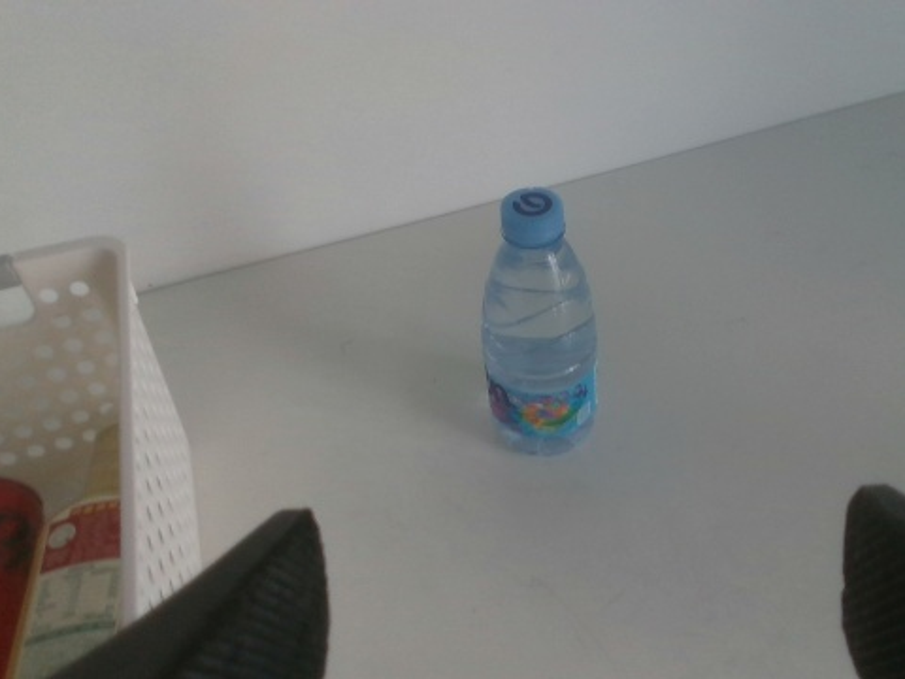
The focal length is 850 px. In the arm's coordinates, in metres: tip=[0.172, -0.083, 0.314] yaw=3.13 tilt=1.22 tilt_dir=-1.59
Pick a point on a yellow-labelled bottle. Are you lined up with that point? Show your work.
Yellow-labelled bottle: pixel (85, 568)
Where the gripper would land, going straight down: below the image
Error right in the image ≈ -0.205 m
Error up in the image ≈ 0.142 m
Image right, in the arm's axes = (cos(yaw), sin(yaw)) = (cos(3.13), sin(3.13)) = (-1.000, 0.012)
Image up, in the arm's axes = (-sin(yaw), cos(yaw)) = (-0.012, -1.000)
Move = error right * image right + error up * image up = -0.205 * (-1.000, 0.012) + 0.142 * (-0.012, -1.000) = (0.203, -0.144) m
Target = tip + move = (0.172, -0.083) + (0.203, -0.144) = (0.375, -0.227) m
Distance to move = sqrt(0.203^2 + (-0.144)^2) = 0.249 m
Lined up (within 0.02 m)? 0.249 >= 0.02, so no
